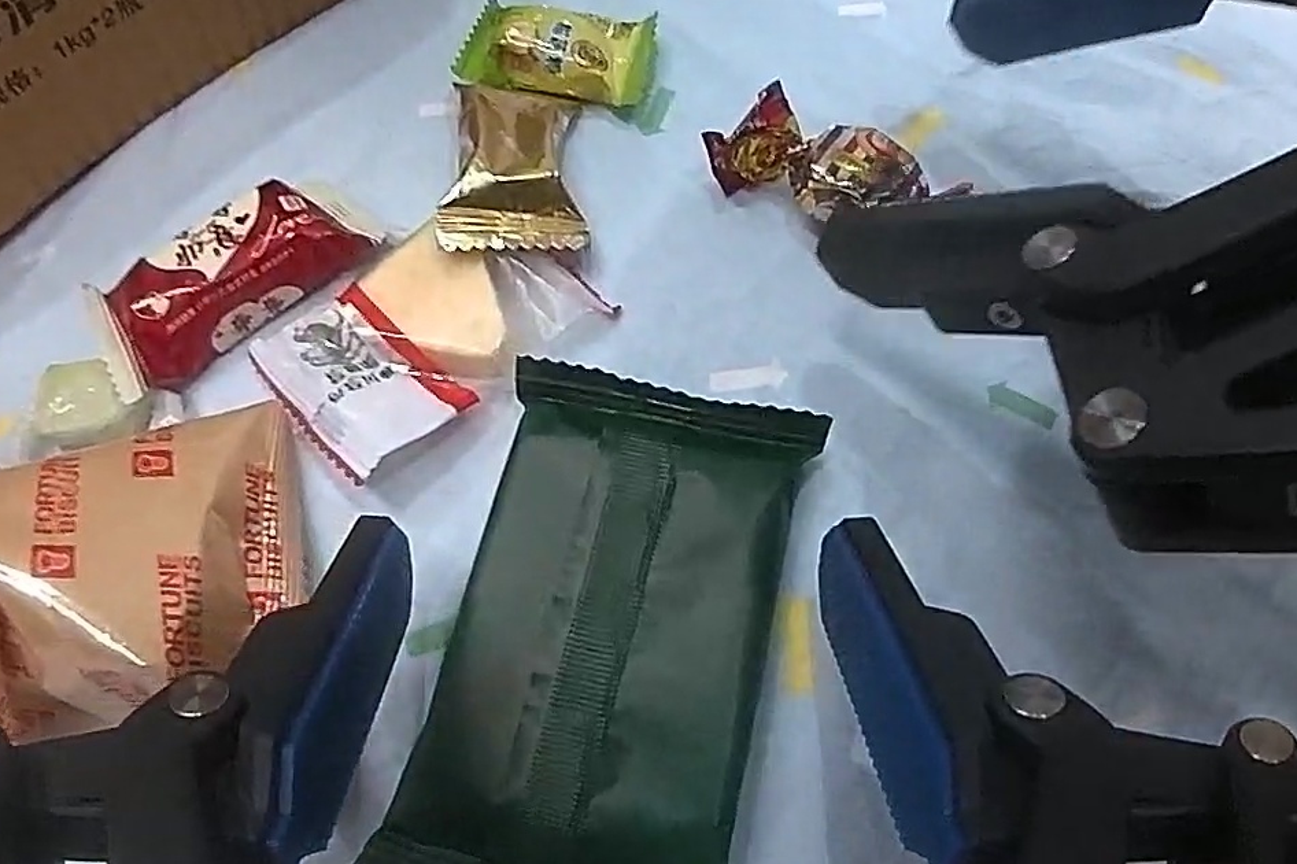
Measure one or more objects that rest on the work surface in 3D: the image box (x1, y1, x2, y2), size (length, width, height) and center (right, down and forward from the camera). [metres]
red candy wrapper: [86, 180, 384, 399]; [0.058, 0.024, 0.016]; [-0.082, -0.027, 0.150] m

